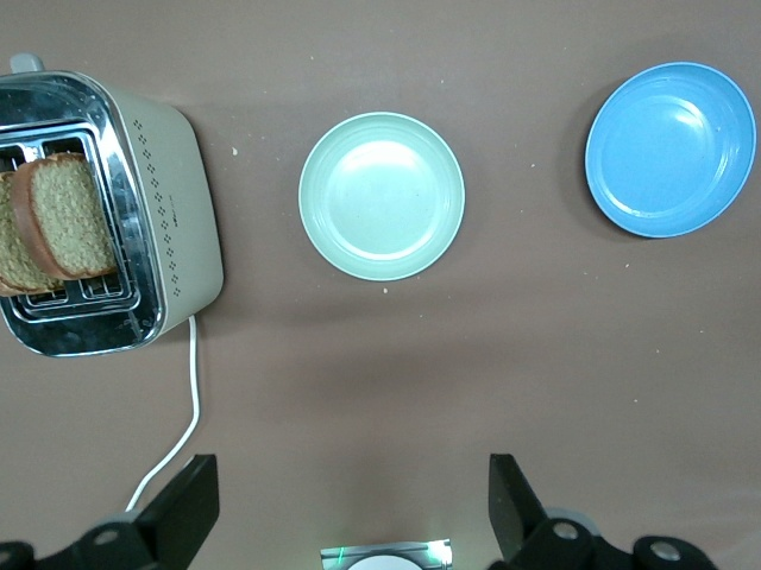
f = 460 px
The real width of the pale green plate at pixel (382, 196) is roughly 7.8 in.
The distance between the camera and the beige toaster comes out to 18.6 in.
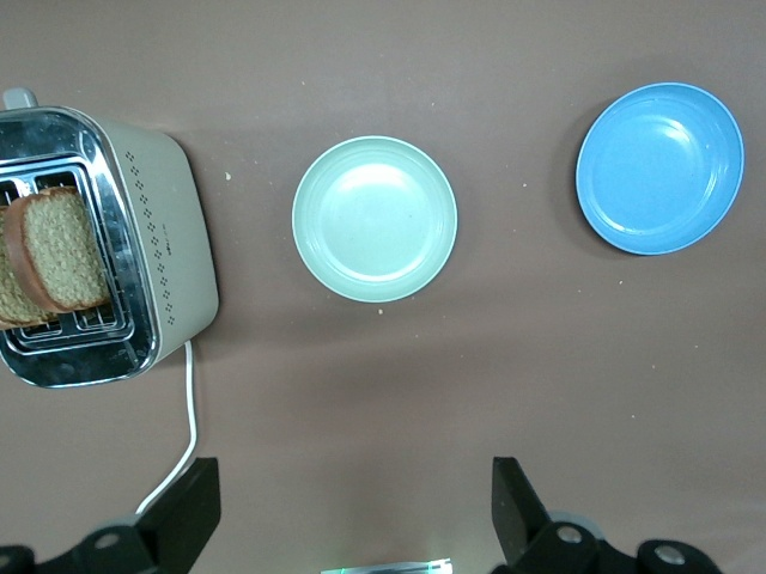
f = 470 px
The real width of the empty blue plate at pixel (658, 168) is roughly 7.9 in.
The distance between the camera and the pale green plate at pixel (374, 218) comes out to 22.6 in.
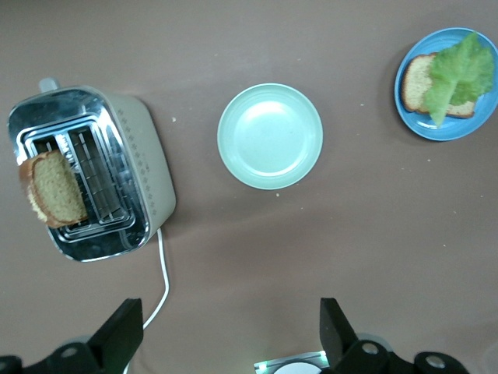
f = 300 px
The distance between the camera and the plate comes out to 22.8 in.
